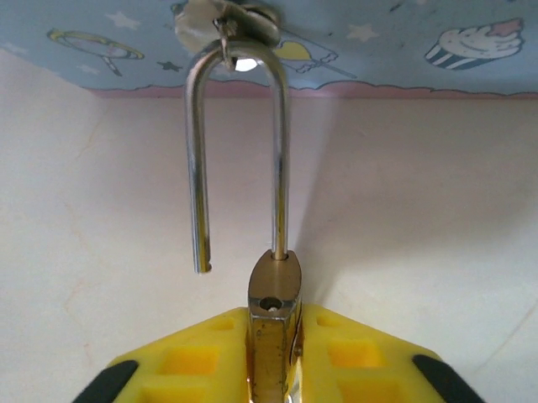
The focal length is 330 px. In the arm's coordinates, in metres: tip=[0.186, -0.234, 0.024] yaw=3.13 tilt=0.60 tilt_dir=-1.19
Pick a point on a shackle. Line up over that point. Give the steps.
Shackle: at (198, 167)
Spot straight below the gripper: (274, 323)
Gap right in the image ≈ -0.009 m
Gap up in the image ≈ 0.040 m
Image right, in the arm's axes = (cos(yaw), sin(yaw)) = (cos(3.13), sin(3.13)) = (-1.000, 0.012)
Image up, in the arm's axes = (-sin(yaw), cos(yaw)) = (-0.012, -1.000)
Move = gap right * image right + gap up * image up = -0.009 * (-1.000, 0.012) + 0.040 * (-0.012, -1.000) = (0.009, -0.040) m
New position = tip + move = (0.186, -0.234) + (0.009, -0.040) = (0.195, -0.274) m
Length of the move = sqrt(0.009^2 + (-0.040)^2) = 0.041 m
Lined up before moving (within 0.02 m)? 0.041 >= 0.02, so no
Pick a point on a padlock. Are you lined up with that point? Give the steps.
Padlock: at (273, 290)
Spot straight below the gripper: (274, 323)
Gap right in the image ≈ 0.003 m
Gap up in the image ≈ 0.011 m
Image right, in the arm's axes = (cos(yaw), sin(yaw)) = (cos(3.13), sin(3.13)) = (-1.000, 0.012)
Image up, in the arm's axes = (-sin(yaw), cos(yaw)) = (-0.012, -1.000)
Move = gap right * image right + gap up * image up = 0.003 * (-1.000, 0.012) + 0.011 * (-0.012, -1.000) = (-0.003, -0.011) m
New position = tip + move = (0.186, -0.234) + (-0.003, -0.011) = (0.183, -0.245) m
Length of the move = sqrt((-0.003)^2 + (-0.011)^2) = 0.011 m
Lined up (within 0.02 m)? 0.011 < 0.02, so yes
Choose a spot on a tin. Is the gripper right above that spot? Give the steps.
Tin: at (378, 38)
Spot straight below the gripper: (274, 323)
Gap right in the image ≈ 0.029 m
Gap up in the image ≈ 0.065 m
Image right, in the arm's axes = (cos(yaw), sin(yaw)) = (cos(3.13), sin(3.13)) = (-1.000, 0.012)
Image up, in the arm's axes = (-sin(yaw), cos(yaw)) = (-0.012, -1.000)
Move = gap right * image right + gap up * image up = 0.029 * (-1.000, 0.012) + 0.065 * (-0.012, -1.000) = (-0.030, -0.065) m
New position = tip + move = (0.186, -0.234) + (-0.030, -0.065) = (0.156, -0.299) m
Length of the move = sqrt((-0.030)^2 + (-0.065)^2) = 0.072 m
Lined up (within 0.02 m)? 0.072 >= 0.02, so no
